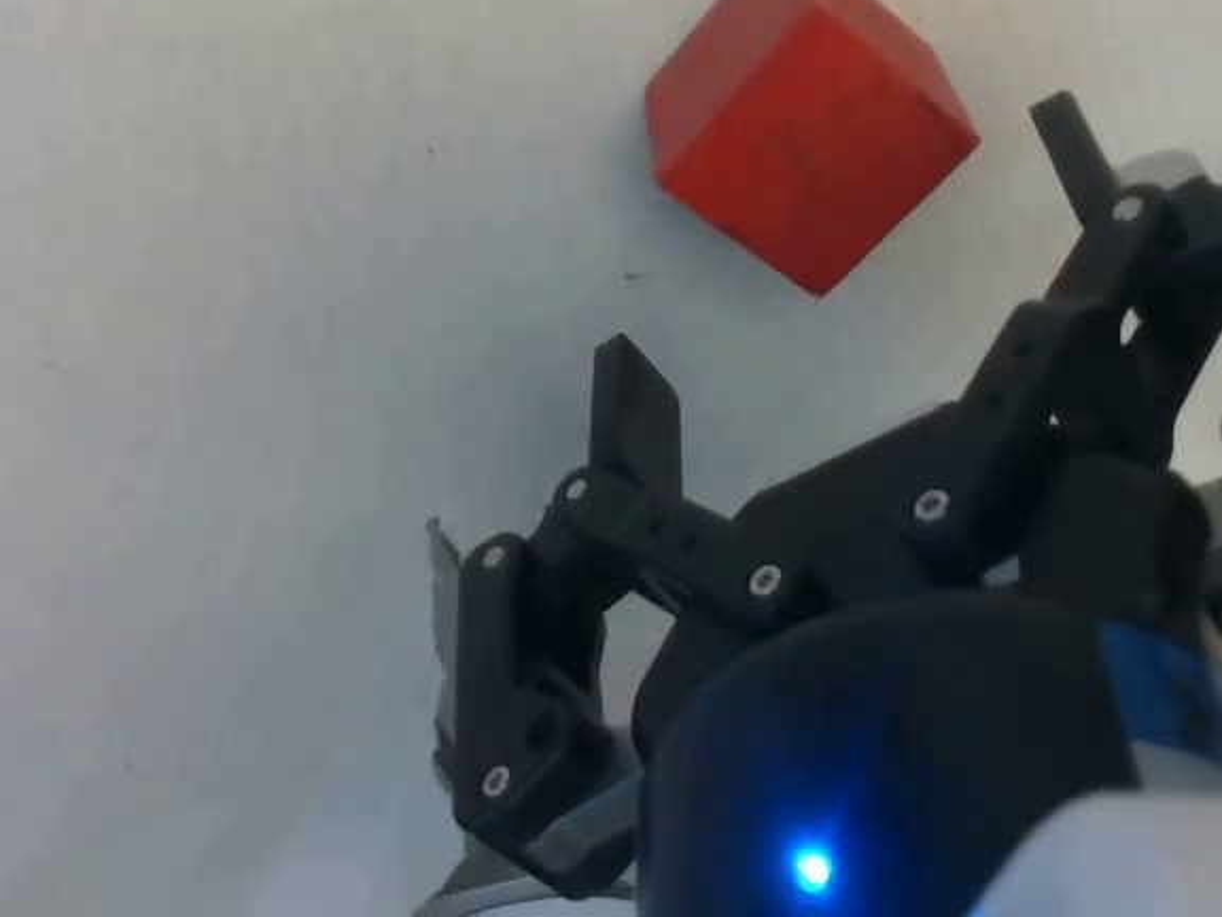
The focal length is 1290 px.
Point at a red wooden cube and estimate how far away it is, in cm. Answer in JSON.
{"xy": [811, 105], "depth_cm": 25.8}
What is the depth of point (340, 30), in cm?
29.5
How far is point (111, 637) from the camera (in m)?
0.41
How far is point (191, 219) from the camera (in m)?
0.32
